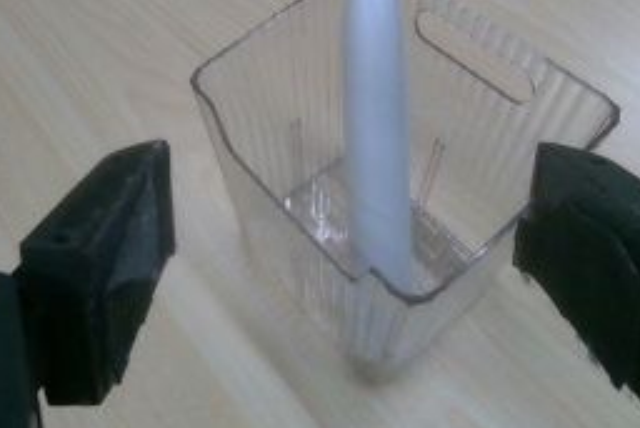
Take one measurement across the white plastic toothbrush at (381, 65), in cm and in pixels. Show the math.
True span: about 2.2 cm
Endpoints: (343, 67), (403, 64)
Apparent span = sqrt((403 - 343)^2 + (67 - 64)^2) = 60 px
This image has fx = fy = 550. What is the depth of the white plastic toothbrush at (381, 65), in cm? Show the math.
Distance = focal length * true span / apparent span = 550 * 2.2 / 60 = 20.2 cm
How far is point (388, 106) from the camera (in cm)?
19.7
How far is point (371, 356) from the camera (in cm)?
19.8
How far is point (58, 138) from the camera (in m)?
0.308
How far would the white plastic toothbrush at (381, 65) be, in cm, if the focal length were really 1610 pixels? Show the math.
Distance = focal length * true span / apparent span = 1610 * 2.2 / 60 = 59.0 cm
